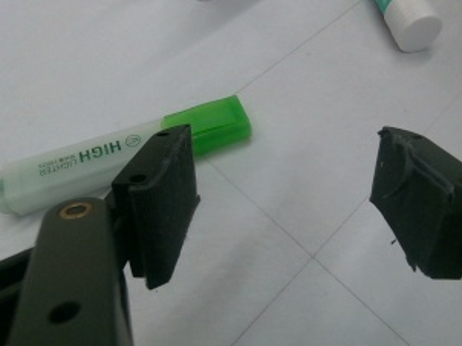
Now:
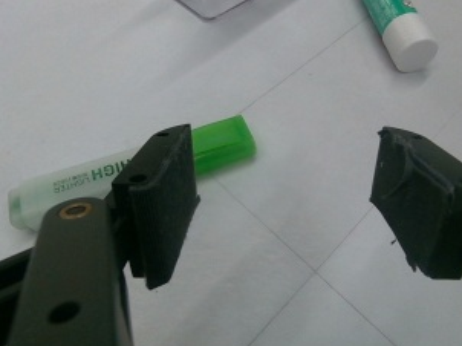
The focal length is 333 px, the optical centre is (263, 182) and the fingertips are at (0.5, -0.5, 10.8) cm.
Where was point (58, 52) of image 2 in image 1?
[46, 32]
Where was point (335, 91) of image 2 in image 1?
[335, 71]
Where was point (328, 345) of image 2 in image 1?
[325, 332]
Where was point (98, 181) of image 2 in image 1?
[86, 163]
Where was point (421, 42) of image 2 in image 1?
[424, 19]
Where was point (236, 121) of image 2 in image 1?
[231, 102]
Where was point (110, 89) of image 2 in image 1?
[100, 69]
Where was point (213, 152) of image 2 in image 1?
[205, 134]
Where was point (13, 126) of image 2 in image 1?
out of view
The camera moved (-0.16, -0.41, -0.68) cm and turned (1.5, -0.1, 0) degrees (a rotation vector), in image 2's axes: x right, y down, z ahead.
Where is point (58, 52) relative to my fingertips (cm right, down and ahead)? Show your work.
In image 1: (46, 32)
Lens distortion: small
With the camera's turn undone = (46, 32) rotated by (-1.5, 0.1, 0) degrees = (49, 43)
Parallax in x = 49 - 58 = -9 px, too small to triangulate
Depth by eye ≈ 22.2 cm
Right of the camera = (x - centre x) * depth / focal length = (58 - 263) * 22.2 / 333 = -13.7 cm
Down from the camera = (y - centre y) * depth / focal length = (52 - 182) * 22.2 / 333 = -8.7 cm
Offset = (right, down, depth) - fingertips = (-13.7, -8.7, 22.2) - (0.5, -0.5, 10.8) = (-14.2, -8.2, 11.4) cm
Between the fingers? no
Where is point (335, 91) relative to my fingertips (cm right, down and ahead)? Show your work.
In image 1: (335, 71)
Lens distortion: small
With the camera's turn undone = (335, 71) rotated by (-1.5, 0.1, 0) degrees = (335, 81)
Parallax in y = 81 - 91 = -10 px
Pixels from centre = 81 - 182 = -101 px
Depth = (focal length * move down - pixels from centre * move ahead) / parallax = (333 * (-0.41) - (-101) * (-0.68)) / (-10) = (-136.53 - 68.68) / (-10) = -205.21 / (-10) = 20.5 cm
Right of the camera = (x - centre x) * depth / focal length = (335 - 263) * 20.5 / 333 = 4.4 cm
Down from the camera = (y - centre y) * depth / focal length = (91 - 182) * 20.5 / 333 = -5.6 cm
Offset = (right, down, depth) - fingertips = (4.4, -5.6, 20.5) - (0.5, -0.5, 10.8) = (3.9, -5.1, 9.7) cm
Between the fingers? no
